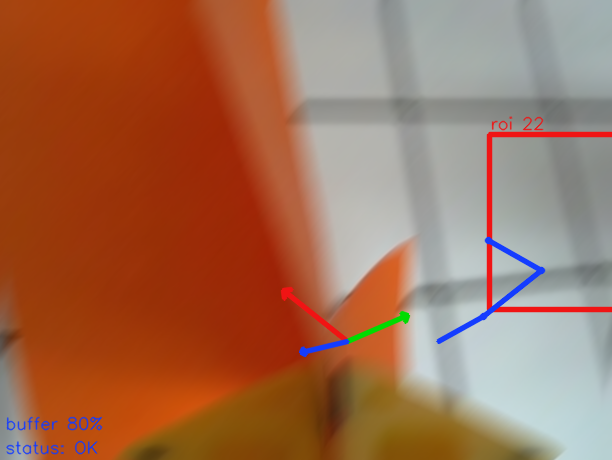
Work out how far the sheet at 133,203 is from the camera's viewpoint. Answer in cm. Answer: 13.7 cm.
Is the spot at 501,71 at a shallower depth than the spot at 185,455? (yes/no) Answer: No.
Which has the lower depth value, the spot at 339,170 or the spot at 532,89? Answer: The spot at 339,170.
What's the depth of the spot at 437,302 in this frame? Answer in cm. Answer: 28.5 cm.
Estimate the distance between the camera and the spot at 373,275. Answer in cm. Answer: 27.4 cm.
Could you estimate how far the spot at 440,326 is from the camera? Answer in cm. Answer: 28.3 cm.
